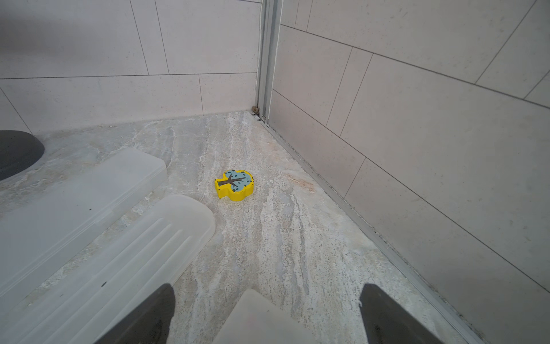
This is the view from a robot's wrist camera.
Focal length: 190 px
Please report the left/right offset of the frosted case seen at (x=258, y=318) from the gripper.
Left 1.0 centimeters
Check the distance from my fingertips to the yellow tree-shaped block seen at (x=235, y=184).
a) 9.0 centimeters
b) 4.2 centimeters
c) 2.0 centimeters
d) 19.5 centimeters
d
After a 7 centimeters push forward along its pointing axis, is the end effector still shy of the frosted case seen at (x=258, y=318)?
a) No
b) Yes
a
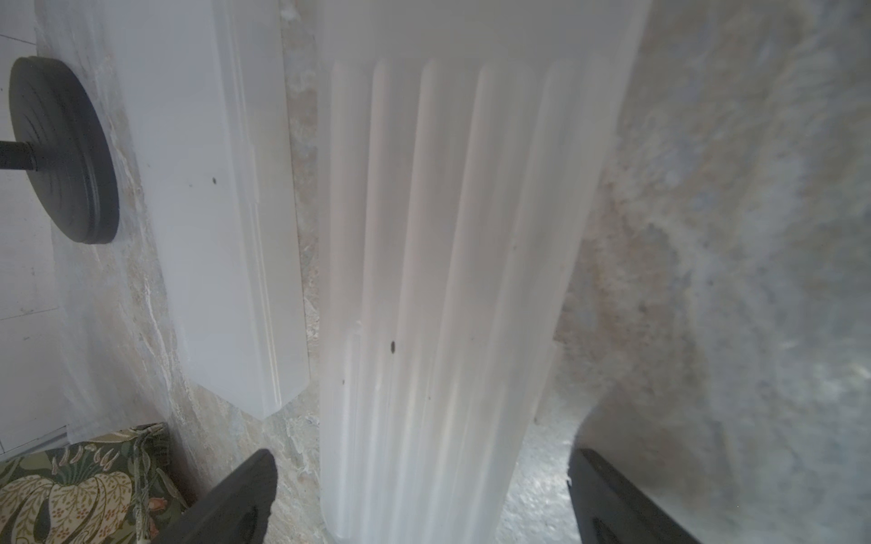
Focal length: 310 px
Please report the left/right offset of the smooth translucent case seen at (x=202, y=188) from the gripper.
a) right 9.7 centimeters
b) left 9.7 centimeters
b
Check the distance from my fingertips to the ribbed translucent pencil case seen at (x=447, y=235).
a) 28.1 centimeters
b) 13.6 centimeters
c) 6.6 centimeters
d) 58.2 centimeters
c
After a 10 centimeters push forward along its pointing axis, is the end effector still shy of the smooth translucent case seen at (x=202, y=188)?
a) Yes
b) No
b
